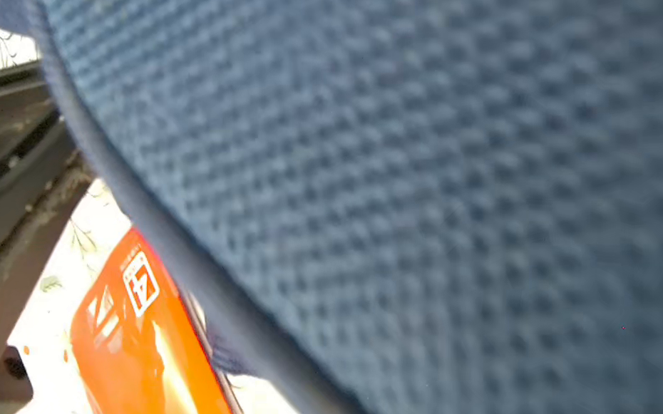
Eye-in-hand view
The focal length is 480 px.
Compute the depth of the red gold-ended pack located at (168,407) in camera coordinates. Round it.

22 cm from the camera.

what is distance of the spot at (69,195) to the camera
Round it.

The spot at (69,195) sits about 12 cm away.

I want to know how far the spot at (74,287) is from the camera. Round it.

It's about 29 cm away.

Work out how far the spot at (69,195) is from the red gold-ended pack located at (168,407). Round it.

Straight line: 13 cm.

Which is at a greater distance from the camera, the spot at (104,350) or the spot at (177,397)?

I'd go with the spot at (104,350).

